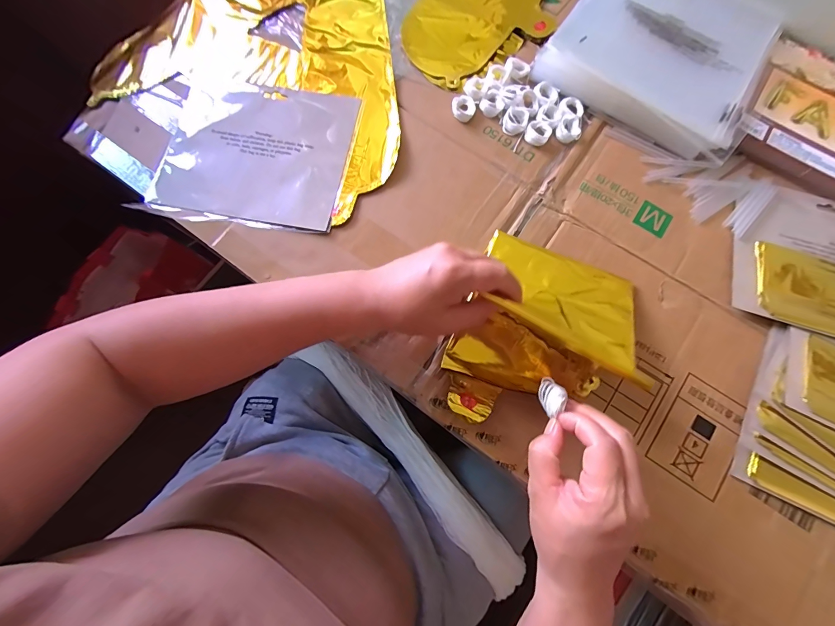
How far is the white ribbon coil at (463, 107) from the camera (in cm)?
40.3
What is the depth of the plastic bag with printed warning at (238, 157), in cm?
39.0
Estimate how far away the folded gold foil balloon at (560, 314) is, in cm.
33.0
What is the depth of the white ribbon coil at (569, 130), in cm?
40.9
